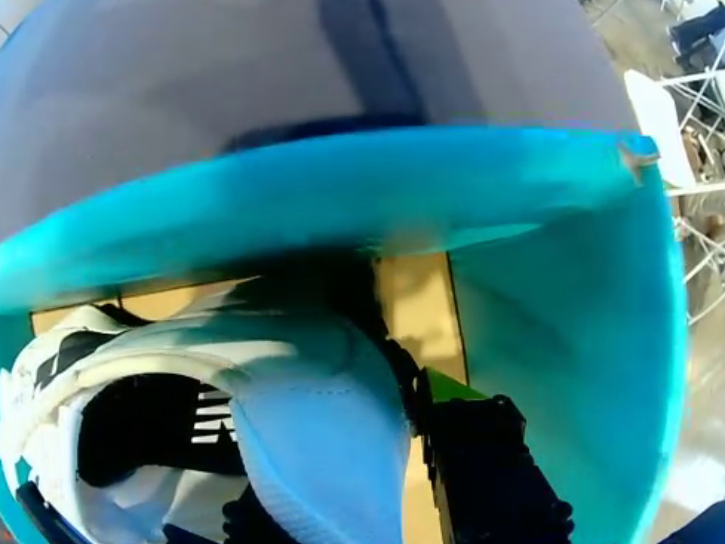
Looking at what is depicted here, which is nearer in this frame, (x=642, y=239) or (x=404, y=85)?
(x=642, y=239)

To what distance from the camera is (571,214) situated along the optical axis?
0.06 m

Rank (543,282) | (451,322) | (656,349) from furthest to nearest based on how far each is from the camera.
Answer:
(451,322)
(543,282)
(656,349)

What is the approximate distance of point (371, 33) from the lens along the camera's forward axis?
0.585 ft

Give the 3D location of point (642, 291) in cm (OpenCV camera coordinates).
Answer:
(5.6, 0.5, 4.4)

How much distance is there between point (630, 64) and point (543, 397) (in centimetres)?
218.7

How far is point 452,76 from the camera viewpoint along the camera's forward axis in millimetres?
180

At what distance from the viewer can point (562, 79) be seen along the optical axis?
0.18 m

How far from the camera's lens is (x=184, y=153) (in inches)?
6.79

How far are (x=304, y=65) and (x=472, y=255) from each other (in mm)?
164

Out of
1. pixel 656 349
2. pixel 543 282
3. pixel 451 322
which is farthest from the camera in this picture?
pixel 451 322

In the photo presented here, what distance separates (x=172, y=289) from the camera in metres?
0.16

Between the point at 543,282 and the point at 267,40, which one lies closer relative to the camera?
the point at 543,282

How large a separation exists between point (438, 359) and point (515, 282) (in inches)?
3.30

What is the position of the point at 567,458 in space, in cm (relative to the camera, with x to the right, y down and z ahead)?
(6.7, 6.7, 7.6)

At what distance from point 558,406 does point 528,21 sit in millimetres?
301

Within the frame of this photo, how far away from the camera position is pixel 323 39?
177mm

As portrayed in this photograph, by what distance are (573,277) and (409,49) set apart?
19.5 centimetres

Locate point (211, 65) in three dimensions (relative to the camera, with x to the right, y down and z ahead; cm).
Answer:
(-11.6, -14.5, 17.3)

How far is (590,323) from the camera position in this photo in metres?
0.06

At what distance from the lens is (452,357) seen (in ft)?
0.56

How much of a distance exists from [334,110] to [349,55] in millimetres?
47

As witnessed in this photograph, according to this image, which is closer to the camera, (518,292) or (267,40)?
(518,292)
